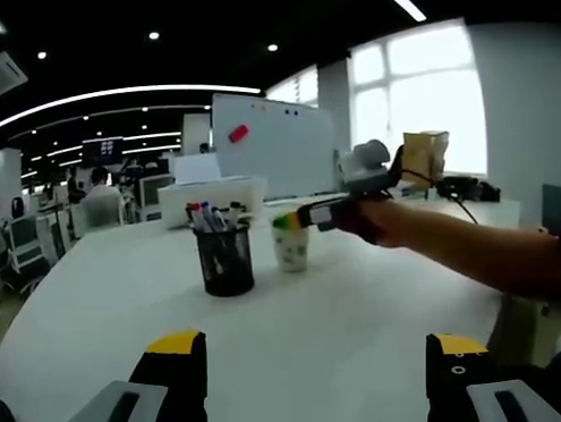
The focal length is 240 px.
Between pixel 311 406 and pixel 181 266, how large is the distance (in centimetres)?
40.0

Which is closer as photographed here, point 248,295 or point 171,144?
point 248,295

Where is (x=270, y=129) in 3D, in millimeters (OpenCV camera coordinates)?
(-68, -480, 1360)

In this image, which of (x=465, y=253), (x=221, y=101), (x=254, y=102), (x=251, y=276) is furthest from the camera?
(x=254, y=102)

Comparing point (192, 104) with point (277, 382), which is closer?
point (277, 382)

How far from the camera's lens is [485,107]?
1.445 meters

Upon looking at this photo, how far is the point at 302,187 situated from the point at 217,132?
2.124 ft

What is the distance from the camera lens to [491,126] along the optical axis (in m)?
1.445

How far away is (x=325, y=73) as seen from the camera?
3163 millimetres

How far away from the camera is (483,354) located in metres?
0.057

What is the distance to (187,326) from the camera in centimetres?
25.9

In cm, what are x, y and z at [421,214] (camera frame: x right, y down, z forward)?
(18.4, 0.3, 27.6)

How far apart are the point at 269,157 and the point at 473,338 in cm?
132.1

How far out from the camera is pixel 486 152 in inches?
60.66

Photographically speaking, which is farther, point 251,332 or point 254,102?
point 254,102

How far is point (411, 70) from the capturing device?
205.3 cm

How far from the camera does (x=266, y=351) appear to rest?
0.701ft

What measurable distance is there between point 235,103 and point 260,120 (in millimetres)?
182

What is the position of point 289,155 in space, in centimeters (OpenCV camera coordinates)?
(5.2, -34.0, 145.3)

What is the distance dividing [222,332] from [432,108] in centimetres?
267.5

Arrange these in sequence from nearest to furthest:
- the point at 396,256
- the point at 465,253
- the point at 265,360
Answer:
1. the point at 265,360
2. the point at 465,253
3. the point at 396,256

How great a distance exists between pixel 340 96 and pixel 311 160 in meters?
2.051

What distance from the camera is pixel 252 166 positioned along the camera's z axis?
1.322 metres
